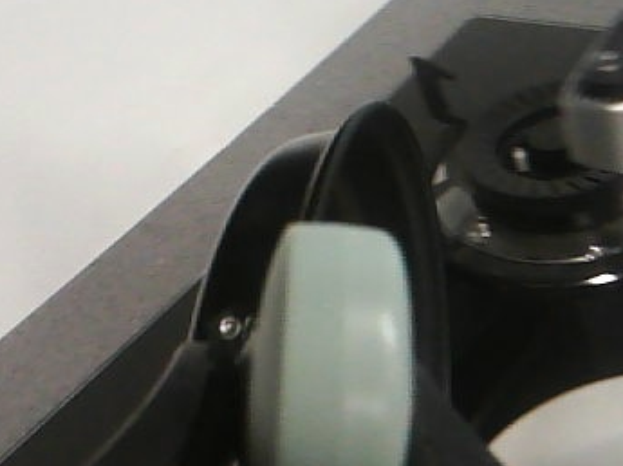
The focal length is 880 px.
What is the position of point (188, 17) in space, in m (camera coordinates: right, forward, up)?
(-0.088, 0.632, 0.155)

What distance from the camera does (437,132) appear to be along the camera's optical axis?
23.52 inches

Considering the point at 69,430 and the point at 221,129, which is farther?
the point at 221,129

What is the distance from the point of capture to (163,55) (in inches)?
24.63

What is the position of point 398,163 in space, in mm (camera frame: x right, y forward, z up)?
(23, 238, 19)

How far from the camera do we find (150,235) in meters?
0.650

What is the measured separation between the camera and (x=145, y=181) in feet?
2.112

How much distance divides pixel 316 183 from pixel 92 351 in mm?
432

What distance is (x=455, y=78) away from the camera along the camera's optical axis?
0.653 m

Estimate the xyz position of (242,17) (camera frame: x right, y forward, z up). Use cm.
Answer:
(-5.2, 66.6, 16.3)

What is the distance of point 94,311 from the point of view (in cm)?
60.4

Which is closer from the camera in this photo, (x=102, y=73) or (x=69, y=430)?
(x=69, y=430)

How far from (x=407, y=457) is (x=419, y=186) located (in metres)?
0.169

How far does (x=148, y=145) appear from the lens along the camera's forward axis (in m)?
0.636

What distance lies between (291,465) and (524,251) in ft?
1.347

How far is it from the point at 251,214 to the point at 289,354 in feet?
0.264

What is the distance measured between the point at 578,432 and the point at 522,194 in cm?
17.9

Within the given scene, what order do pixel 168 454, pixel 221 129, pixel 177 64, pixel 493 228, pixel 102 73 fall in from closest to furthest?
1. pixel 168 454
2. pixel 493 228
3. pixel 102 73
4. pixel 177 64
5. pixel 221 129

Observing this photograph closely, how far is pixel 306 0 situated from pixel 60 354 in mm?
335

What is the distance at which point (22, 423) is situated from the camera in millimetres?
540

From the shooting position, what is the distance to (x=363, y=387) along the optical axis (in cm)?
9.1

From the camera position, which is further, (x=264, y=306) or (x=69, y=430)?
(x=69, y=430)

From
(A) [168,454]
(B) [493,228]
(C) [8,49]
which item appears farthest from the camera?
(C) [8,49]
